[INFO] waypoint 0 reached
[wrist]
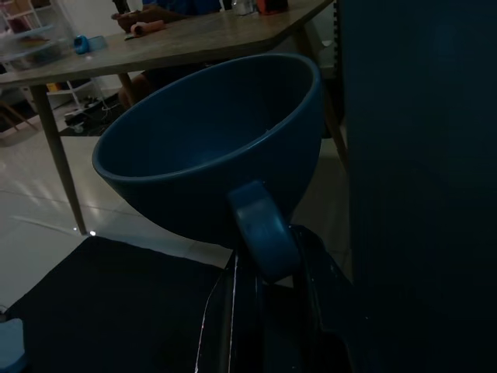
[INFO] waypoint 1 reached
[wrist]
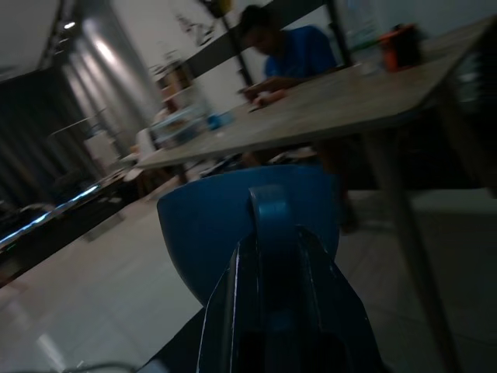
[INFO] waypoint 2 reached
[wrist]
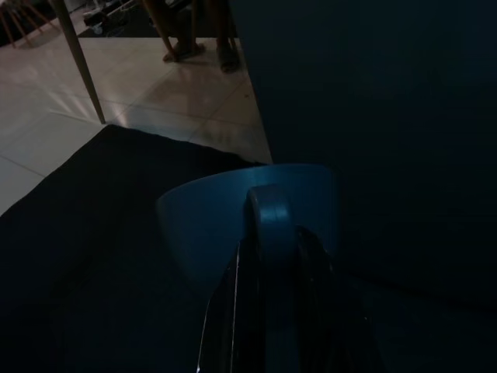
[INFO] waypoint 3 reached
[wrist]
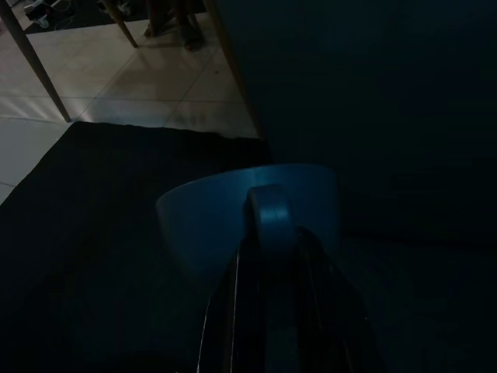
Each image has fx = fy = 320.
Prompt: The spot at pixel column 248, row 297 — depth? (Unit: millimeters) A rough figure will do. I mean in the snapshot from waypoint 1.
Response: 73 millimetres

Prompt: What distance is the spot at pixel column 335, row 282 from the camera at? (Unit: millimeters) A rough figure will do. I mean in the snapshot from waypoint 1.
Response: 78 millimetres

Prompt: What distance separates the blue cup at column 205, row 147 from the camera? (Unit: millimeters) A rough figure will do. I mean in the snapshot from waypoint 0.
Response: 184 millimetres

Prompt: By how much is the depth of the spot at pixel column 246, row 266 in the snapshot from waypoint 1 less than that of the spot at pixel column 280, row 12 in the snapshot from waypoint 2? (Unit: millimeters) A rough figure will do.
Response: 270 millimetres

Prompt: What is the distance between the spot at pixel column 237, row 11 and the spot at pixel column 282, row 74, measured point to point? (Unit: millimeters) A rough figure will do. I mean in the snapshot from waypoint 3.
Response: 100 millimetres

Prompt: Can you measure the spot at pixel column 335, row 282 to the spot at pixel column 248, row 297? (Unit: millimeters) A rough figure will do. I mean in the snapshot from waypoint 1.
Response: 23 millimetres

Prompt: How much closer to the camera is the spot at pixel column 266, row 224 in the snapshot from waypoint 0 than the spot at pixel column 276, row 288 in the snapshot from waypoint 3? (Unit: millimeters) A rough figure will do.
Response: 25 millimetres

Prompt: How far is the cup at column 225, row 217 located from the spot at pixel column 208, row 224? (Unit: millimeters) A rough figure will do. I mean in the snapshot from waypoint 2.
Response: 7 millimetres

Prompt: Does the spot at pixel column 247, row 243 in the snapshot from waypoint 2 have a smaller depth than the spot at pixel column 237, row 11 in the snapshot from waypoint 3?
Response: yep

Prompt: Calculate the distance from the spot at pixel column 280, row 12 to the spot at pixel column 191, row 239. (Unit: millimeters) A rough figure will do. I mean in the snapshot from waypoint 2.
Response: 320 millimetres

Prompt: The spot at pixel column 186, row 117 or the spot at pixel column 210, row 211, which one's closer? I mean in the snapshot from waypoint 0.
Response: the spot at pixel column 210, row 211

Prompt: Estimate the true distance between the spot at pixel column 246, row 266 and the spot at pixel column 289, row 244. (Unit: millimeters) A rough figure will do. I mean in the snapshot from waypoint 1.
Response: 15 millimetres

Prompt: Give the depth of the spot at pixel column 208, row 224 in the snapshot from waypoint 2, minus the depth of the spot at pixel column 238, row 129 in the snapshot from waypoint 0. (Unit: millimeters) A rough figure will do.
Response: -71 millimetres

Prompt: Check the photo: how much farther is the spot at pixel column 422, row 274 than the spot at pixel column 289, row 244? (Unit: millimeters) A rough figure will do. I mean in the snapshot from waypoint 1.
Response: 531 millimetres

